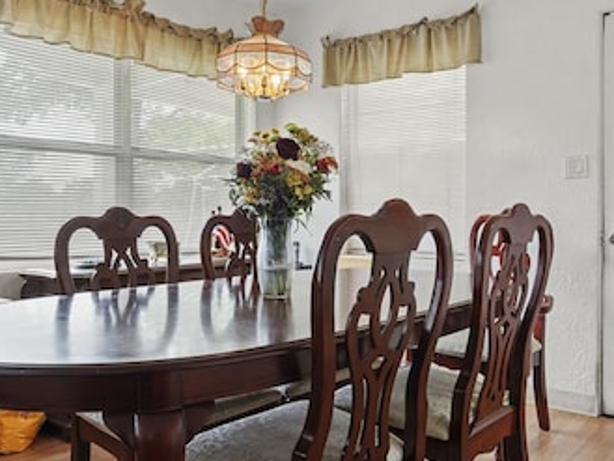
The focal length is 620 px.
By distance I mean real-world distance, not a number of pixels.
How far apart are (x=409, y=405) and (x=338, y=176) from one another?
2890mm

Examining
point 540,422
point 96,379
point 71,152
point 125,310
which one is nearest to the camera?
point 96,379

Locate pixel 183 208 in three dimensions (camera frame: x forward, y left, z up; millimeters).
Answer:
(4056, 784, 149)

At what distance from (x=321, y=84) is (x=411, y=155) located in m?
0.84

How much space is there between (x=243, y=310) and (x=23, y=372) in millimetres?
670

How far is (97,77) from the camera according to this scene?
11.7 ft

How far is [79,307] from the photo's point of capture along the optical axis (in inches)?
72.3

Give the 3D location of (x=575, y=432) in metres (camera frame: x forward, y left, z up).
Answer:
(2.90, -1.29, -0.96)

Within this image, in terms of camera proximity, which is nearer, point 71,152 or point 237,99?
point 71,152

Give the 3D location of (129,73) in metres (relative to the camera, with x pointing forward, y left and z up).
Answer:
(3.72, 1.04, 0.93)

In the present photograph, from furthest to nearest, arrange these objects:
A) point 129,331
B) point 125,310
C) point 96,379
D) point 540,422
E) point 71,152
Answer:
1. point 71,152
2. point 540,422
3. point 125,310
4. point 129,331
5. point 96,379

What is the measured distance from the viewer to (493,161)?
3.50m

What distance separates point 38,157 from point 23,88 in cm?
36

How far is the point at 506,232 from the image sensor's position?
5.62 feet

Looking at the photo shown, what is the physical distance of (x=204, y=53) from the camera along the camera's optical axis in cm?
394

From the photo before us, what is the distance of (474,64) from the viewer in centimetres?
353

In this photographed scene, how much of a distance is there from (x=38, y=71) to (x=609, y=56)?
2971mm

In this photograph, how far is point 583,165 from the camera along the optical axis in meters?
3.14

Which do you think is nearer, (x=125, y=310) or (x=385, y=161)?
(x=125, y=310)

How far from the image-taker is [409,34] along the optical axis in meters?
3.76

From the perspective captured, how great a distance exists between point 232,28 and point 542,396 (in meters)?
3.00

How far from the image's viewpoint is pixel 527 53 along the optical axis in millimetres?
3336
